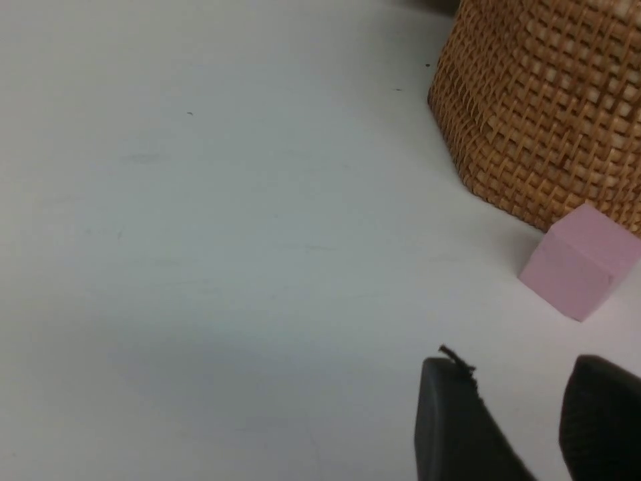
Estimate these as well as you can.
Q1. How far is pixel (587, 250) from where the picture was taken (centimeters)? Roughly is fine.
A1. about 27 cm

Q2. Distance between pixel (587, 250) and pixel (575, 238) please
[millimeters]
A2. about 8 mm

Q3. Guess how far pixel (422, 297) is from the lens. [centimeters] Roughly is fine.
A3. about 28 cm

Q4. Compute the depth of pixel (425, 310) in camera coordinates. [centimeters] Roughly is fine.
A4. about 28 cm

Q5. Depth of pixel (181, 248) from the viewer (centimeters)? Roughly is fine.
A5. about 27 cm

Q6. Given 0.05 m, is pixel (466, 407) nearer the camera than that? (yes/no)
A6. no

